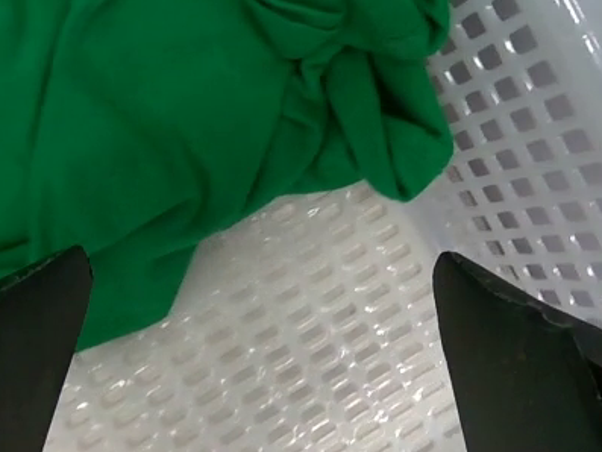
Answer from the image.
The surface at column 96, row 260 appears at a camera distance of 20.1 cm.
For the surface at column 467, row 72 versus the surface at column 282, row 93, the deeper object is the surface at column 282, row 93.
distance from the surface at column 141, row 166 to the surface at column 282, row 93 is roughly 5.8 cm
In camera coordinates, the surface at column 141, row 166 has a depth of 19.6 cm.
